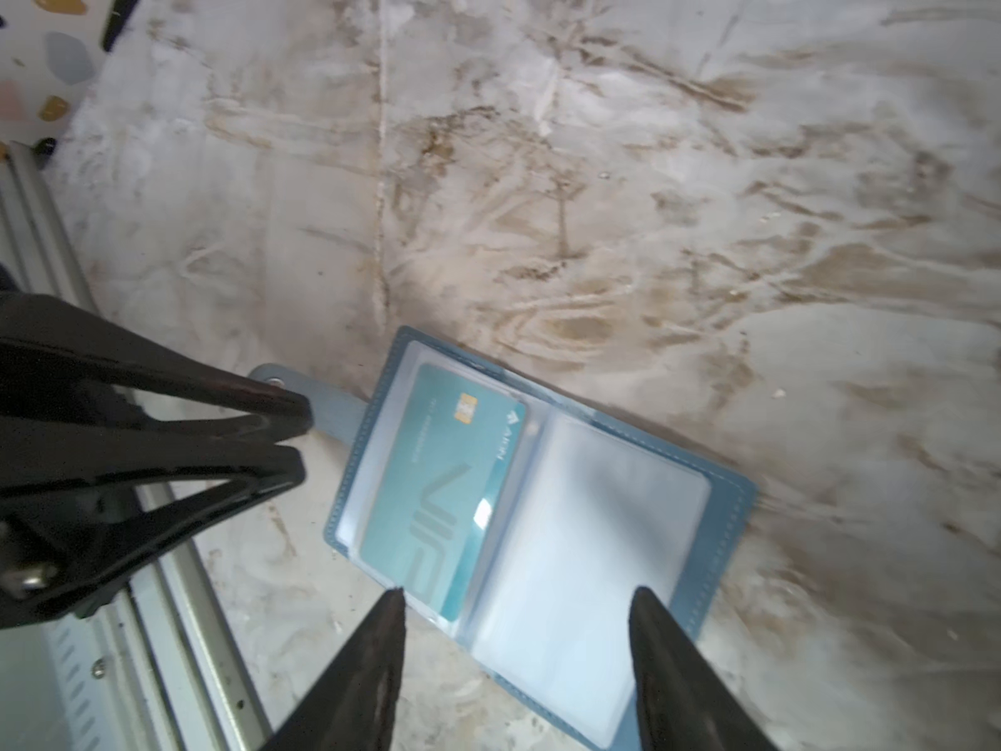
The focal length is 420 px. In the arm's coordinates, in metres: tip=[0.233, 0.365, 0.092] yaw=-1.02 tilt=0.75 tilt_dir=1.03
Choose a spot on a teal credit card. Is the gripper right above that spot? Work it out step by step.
Teal credit card: at (461, 424)
Spot straight below the gripper: (583, 551)
Error right in the image ≈ -0.049 m
Error up in the image ≈ 0.044 m
Image right, in the arm's axes = (cos(yaw), sin(yaw)) = (cos(-1.02), sin(-1.02)) = (0.523, -0.852)
Image up, in the arm's axes = (-sin(yaw), cos(yaw)) = (0.852, 0.523)
Move = error right × image right + error up × image up = -0.049 × (0.523, -0.852) + 0.044 × (0.852, 0.523) = (0.012, 0.065) m
Goal = tip + move = (0.233, 0.365) + (0.012, 0.065) = (0.245, 0.430) m
Length of the move = √(0.012² + 0.065²) = 0.066 m
Lined up (within 0.02 m)? 0.066 ≥ 0.02, so no
